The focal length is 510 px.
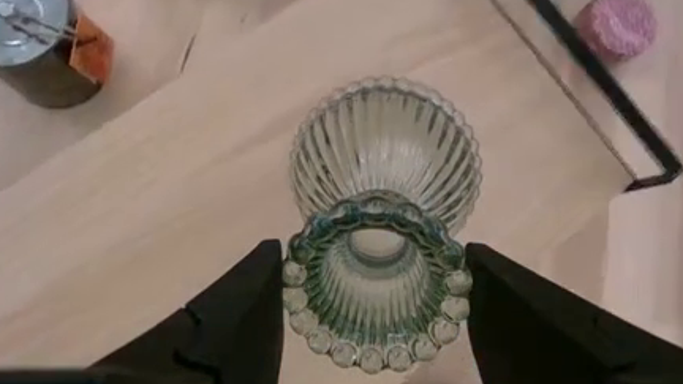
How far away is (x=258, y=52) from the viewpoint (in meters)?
0.274

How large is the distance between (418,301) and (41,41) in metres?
0.312

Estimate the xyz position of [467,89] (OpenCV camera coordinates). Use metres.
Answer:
(0.071, -0.058, 0.291)

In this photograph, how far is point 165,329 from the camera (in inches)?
2.67

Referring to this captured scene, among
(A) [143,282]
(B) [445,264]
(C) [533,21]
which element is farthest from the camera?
(C) [533,21]

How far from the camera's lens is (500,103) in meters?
0.293

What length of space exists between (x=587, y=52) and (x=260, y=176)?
18.5 cm

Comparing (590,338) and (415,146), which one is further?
(415,146)

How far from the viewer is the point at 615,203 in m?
0.459

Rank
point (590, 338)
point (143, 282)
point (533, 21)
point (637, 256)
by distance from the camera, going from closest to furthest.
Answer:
point (590, 338) < point (143, 282) < point (533, 21) < point (637, 256)

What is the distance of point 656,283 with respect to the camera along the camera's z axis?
454 millimetres

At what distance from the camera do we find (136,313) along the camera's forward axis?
24.6 cm

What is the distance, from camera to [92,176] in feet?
0.825

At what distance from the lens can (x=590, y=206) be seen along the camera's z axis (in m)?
0.292

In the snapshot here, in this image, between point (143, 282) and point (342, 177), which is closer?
point (342, 177)

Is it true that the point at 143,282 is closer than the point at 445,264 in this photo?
No

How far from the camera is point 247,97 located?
27.0 cm

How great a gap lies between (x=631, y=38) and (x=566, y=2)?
74 mm

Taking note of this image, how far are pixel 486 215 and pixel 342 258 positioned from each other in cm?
18.7

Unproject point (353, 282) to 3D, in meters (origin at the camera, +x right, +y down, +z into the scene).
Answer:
(0.002, 0.019, 0.111)

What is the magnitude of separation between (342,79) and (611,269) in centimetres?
31.5

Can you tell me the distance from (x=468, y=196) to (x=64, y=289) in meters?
0.212

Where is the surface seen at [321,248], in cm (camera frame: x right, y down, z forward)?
(-0.4, 1.1, 10.4)
